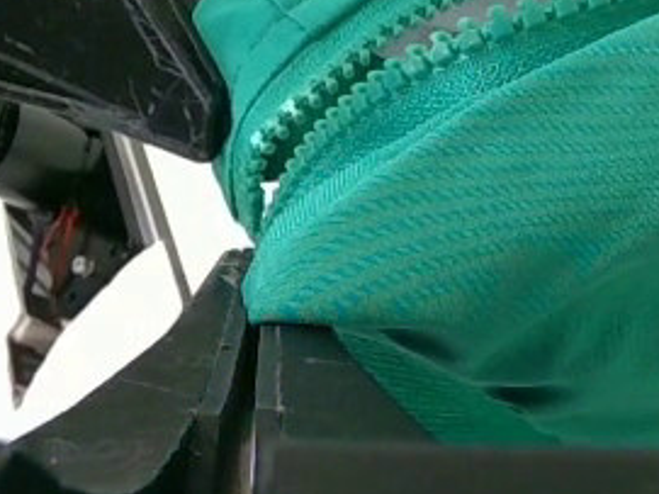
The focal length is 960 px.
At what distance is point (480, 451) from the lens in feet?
0.11

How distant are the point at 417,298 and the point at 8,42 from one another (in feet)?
0.33

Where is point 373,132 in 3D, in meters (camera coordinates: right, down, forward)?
(0.006, -0.016, 0.130)

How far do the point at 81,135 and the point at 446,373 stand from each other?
0.47 metres

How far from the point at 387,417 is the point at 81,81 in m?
0.11

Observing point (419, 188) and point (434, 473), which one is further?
point (419, 188)

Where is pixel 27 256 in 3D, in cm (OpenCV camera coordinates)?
(-19.2, 0.6, 60.6)

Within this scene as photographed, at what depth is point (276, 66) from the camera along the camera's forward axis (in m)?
0.14

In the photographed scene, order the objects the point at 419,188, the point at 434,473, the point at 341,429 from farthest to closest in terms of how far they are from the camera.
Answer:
the point at 419,188
the point at 341,429
the point at 434,473

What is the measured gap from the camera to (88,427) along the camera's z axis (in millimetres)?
82

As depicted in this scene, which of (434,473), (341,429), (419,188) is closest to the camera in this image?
(434,473)

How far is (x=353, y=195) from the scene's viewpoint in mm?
118

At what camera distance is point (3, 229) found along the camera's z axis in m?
0.65

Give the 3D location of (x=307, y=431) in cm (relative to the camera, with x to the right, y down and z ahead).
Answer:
(-0.2, 1.5, 8.1)

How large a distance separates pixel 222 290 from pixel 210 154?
45 millimetres

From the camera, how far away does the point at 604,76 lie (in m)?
0.12

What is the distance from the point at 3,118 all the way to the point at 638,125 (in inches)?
18.74

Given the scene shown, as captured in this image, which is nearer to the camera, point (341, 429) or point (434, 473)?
point (434, 473)

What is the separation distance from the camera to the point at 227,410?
90 mm

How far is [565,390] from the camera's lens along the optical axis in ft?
0.50

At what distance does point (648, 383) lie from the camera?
15.7cm

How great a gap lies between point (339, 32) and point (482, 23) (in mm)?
22
